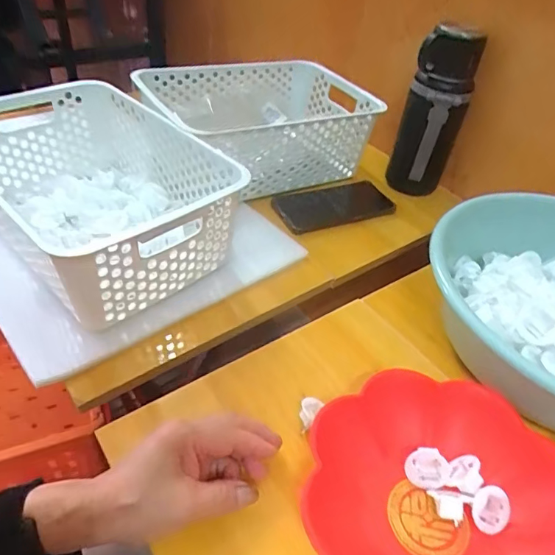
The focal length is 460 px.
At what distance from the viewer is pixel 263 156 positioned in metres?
0.615

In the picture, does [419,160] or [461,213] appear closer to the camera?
[461,213]

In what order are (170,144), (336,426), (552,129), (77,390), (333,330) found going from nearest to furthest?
(336,426), (77,390), (333,330), (170,144), (552,129)

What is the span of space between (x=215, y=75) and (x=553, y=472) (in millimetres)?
673

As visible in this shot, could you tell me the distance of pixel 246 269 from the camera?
53.8 cm

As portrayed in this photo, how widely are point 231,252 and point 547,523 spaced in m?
0.373

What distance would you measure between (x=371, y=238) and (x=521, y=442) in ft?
1.017

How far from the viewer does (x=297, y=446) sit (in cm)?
38.9

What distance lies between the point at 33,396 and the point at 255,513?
0.726 metres

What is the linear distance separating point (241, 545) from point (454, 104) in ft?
1.849

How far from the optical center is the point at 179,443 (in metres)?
0.306

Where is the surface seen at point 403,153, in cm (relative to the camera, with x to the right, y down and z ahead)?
(19.0, -18.6, 69.7)

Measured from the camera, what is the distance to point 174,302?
47.6 cm

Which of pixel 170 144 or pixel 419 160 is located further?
pixel 419 160

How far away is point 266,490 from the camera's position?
1.149ft

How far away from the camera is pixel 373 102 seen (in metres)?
0.687

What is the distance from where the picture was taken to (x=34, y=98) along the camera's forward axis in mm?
565

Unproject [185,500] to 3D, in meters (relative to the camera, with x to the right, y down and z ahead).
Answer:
(-0.058, 0.141, 0.294)

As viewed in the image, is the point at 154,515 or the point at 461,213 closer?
the point at 154,515

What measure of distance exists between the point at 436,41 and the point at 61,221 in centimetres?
50.1

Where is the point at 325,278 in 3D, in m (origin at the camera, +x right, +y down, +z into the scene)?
(0.057, 0.001, 0.551)

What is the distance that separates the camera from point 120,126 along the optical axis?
0.597m

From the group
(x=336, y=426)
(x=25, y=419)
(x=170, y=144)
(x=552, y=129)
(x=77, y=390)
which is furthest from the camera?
(x=25, y=419)
